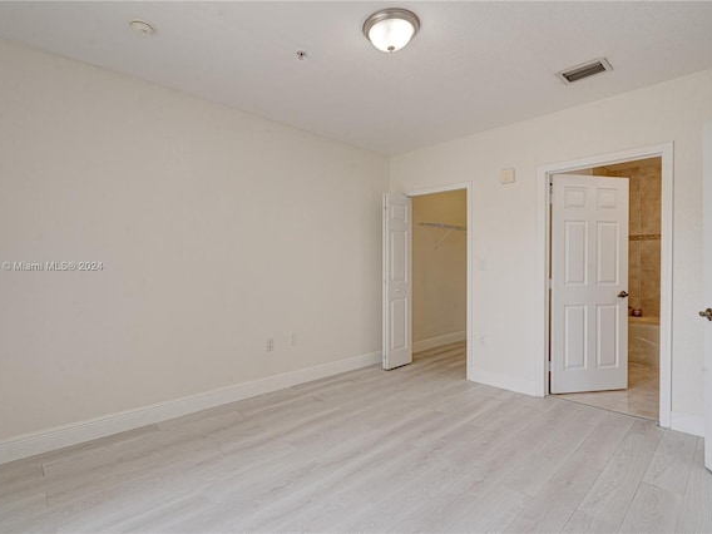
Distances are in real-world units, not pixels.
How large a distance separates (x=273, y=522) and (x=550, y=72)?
11.2 feet

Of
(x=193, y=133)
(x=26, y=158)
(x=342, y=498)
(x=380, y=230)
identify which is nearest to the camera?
(x=342, y=498)

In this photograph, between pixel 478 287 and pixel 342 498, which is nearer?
pixel 342 498

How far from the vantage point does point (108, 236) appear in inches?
107

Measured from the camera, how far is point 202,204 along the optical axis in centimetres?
323

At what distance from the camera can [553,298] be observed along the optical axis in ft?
12.2

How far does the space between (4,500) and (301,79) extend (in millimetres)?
3229

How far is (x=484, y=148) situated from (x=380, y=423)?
2.98 meters

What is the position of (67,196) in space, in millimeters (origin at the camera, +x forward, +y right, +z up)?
(2546, -2021, 495)

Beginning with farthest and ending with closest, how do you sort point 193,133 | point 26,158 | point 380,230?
point 380,230
point 193,133
point 26,158

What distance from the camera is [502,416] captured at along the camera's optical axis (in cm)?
316

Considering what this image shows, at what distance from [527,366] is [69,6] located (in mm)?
4438

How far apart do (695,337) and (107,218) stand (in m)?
4.45

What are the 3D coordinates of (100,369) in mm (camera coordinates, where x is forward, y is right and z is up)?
(2686, -1877, -750)

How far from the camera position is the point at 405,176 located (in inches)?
191

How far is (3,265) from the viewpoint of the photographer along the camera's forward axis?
2315 mm

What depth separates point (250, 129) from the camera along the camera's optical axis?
11.7ft

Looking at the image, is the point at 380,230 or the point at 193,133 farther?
the point at 380,230

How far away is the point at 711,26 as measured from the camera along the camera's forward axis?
7.56 feet

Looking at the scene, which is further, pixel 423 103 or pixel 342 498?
pixel 423 103

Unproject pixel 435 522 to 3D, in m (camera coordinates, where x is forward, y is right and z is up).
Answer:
(1.85, 0.39, -1.25)

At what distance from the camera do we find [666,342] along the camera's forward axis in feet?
9.72

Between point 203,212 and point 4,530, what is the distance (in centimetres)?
233
